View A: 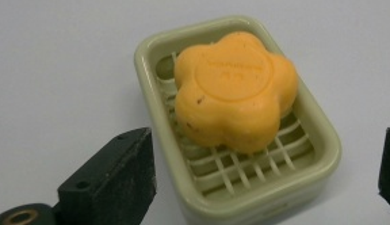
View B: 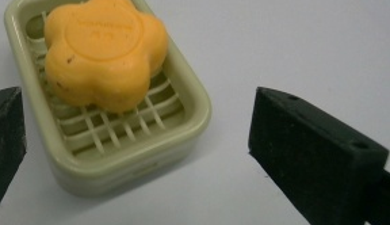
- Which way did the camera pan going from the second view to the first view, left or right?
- Left.
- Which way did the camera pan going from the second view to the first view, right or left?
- Left.
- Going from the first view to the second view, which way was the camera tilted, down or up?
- Down.
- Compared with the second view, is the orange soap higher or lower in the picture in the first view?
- Lower.
